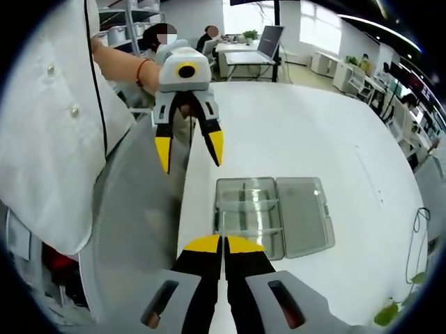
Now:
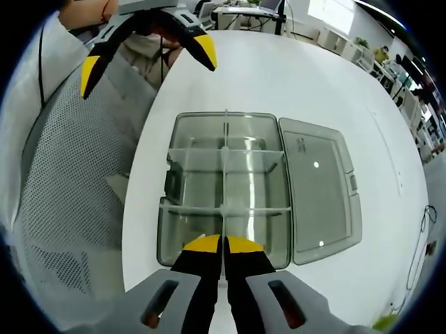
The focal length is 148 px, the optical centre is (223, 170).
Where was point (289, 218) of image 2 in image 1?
[282, 234]
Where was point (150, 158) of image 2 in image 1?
[195, 203]
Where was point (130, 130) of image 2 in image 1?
[174, 181]
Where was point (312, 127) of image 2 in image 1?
[297, 179]
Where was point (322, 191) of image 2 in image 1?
[303, 218]
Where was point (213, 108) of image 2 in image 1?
[233, 168]
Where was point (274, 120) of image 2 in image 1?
[273, 180]
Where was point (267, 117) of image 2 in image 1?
[268, 178]
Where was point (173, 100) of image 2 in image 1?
[204, 160]
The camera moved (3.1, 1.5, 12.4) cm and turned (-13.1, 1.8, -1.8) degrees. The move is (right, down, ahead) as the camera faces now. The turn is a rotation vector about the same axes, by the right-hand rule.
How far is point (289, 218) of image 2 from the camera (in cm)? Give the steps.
Match in image 1: (282, 234)
Lens distortion: too large to triangulate
Depth by eye ≈ 11.9 cm
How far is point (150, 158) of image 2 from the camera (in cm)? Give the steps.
Match in image 1: (195, 203)
Lens distortion: too large to triangulate
Depth by eye ≈ 19.1 cm
